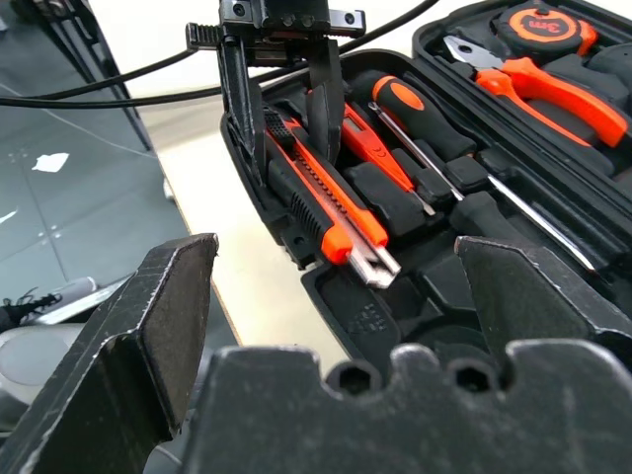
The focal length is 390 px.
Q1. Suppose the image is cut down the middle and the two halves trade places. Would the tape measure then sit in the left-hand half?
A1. yes

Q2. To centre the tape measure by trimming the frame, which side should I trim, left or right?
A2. left

